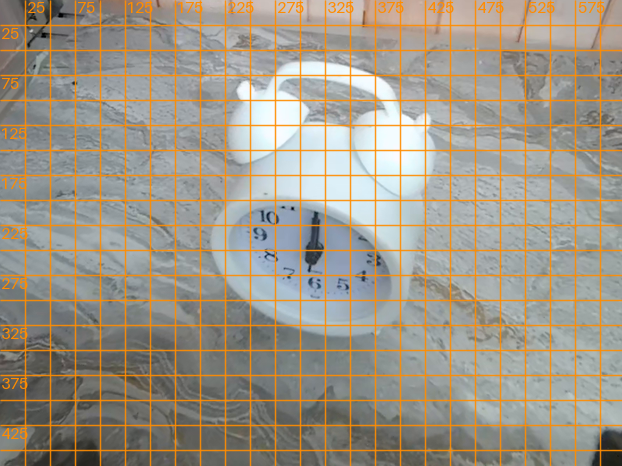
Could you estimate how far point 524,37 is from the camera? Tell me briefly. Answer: Its depth is about 404 millimeters.
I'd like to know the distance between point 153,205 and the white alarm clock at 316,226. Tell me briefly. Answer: ~130 millimeters
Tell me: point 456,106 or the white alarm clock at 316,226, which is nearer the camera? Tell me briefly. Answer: The white alarm clock at 316,226, by the look of it.
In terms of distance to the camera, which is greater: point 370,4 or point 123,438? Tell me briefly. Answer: Looks like point 370,4.
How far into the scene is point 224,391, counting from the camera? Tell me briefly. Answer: I'd estimate 243 millimeters.
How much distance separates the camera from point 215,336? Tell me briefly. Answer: Its depth is about 258 millimeters.
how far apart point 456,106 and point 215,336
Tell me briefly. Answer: It's about 211 millimeters.
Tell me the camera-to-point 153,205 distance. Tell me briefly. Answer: It's 303 millimeters away.
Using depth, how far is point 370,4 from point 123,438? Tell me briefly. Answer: roughly 332 millimeters
